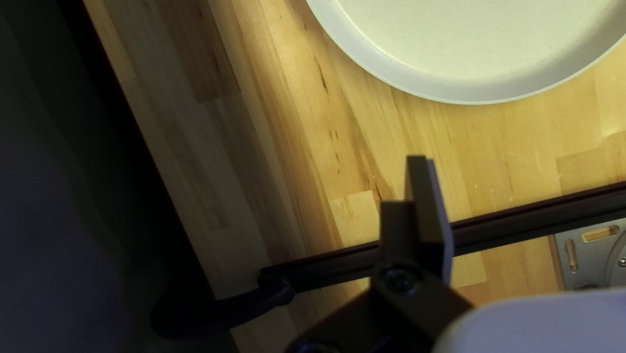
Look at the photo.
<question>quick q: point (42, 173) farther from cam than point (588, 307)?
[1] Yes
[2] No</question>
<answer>1</answer>
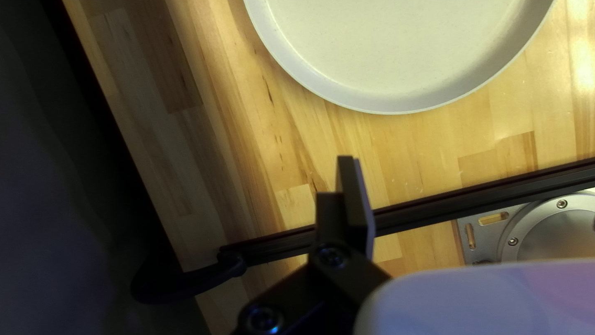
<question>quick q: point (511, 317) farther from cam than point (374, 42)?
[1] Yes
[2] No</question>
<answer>2</answer>
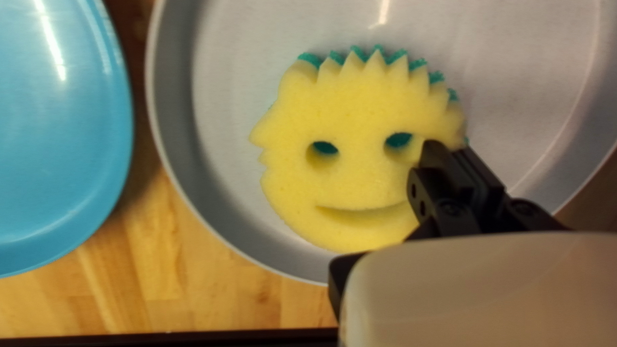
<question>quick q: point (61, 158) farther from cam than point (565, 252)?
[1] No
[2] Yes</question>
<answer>2</answer>
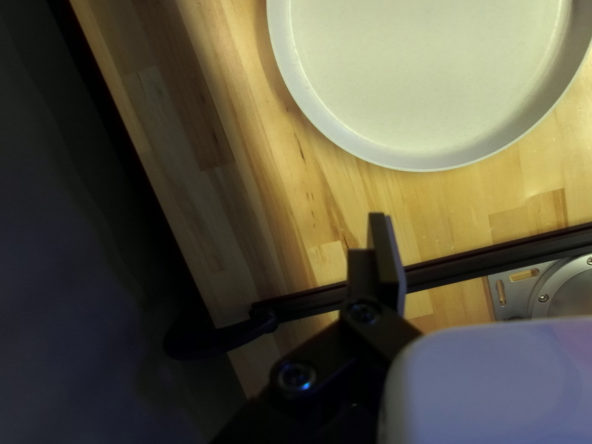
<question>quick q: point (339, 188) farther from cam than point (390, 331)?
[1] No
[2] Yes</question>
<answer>2</answer>
